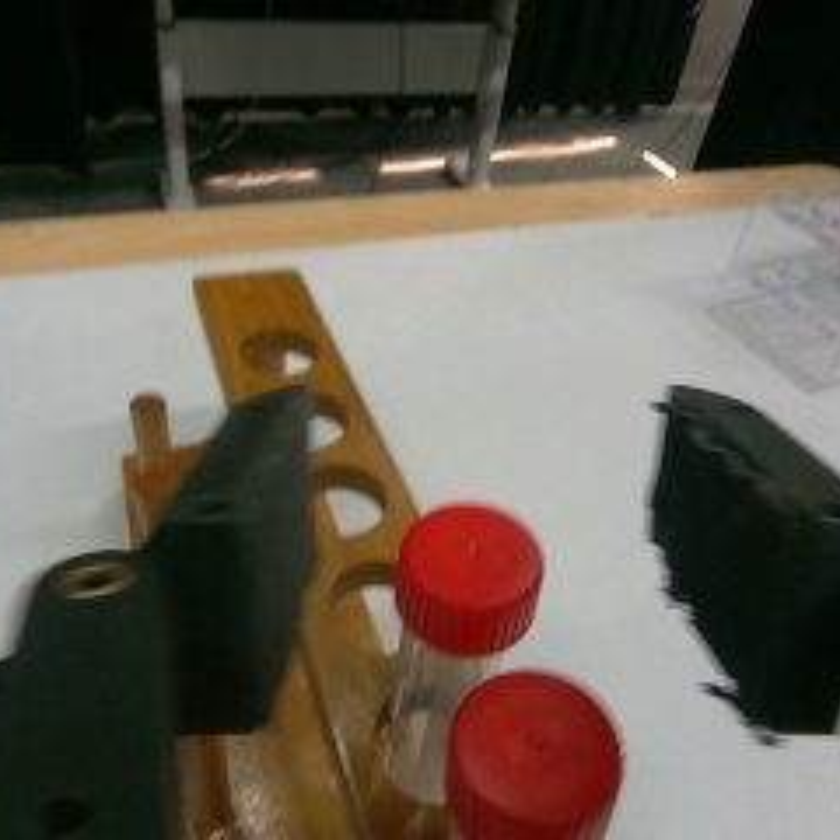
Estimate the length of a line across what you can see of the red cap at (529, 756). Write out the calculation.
Physical size ≈ 2.0 cm
Endpoints: (449, 756), (621, 756)
Size in the image = 621 - 449 = 172 px
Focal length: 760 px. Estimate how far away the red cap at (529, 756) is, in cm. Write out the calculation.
Depth = focal length * physical size / size in the image = 760 * 2.0 / 172 = 8.8 cm
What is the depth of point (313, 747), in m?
0.14
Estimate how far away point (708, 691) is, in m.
0.25
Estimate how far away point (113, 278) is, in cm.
38.9
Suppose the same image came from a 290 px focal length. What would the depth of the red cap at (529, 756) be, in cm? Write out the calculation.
Depth = focal length * physical size / size in the image = 290 * 2.0 / 172 = 3.4 cm
